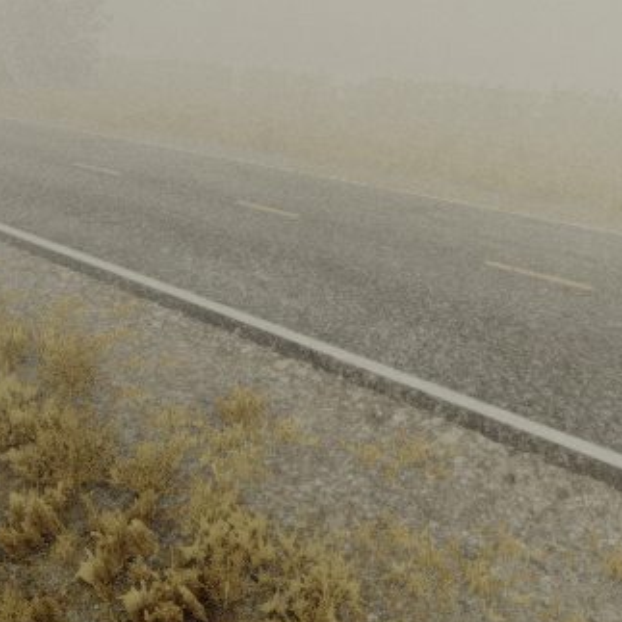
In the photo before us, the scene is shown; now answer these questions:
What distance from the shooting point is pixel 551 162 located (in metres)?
17.3

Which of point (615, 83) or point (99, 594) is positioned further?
point (615, 83)

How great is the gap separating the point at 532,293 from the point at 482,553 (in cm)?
462

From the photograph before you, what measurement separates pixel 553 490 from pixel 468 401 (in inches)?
45.0

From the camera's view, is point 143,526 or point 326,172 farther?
point 326,172

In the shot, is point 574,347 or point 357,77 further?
point 357,77

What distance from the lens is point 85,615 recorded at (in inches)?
164

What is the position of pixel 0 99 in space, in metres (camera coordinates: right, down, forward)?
(-13.51, -9.28, 25.30)

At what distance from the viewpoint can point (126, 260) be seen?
9090 mm

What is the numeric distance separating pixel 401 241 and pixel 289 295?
2833mm

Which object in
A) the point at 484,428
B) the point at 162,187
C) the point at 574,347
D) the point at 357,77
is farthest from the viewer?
the point at 357,77

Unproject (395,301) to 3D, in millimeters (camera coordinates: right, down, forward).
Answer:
(1086, -177, 8126)

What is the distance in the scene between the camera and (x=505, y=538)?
16.1 ft

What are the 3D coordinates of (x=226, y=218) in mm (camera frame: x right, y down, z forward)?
(-1546, -1719, 10923)

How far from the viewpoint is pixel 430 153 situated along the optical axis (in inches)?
703

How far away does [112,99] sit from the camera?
25.7 m

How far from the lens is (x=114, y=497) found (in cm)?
502

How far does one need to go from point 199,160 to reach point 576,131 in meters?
14.1

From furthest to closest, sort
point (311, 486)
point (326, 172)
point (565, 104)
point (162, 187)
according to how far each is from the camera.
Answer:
point (565, 104)
point (326, 172)
point (162, 187)
point (311, 486)

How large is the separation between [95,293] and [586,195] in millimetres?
11327

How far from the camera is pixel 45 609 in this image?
412cm

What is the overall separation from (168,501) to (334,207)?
26.1ft

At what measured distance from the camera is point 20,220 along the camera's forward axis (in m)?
10.6
